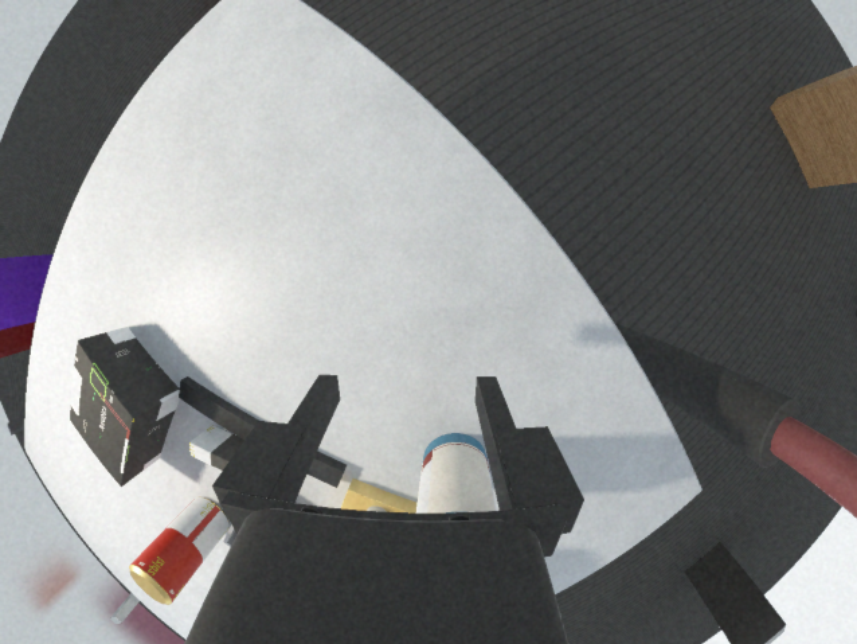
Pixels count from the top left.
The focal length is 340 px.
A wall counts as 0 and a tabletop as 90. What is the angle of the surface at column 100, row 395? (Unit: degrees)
90 degrees
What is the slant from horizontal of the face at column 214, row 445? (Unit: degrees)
89 degrees
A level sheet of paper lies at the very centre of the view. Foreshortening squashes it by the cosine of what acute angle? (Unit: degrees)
10 degrees
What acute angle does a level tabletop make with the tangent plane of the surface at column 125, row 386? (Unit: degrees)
90 degrees
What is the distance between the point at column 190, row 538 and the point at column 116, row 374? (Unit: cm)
17.4 cm
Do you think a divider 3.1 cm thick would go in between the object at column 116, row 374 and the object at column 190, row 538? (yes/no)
yes
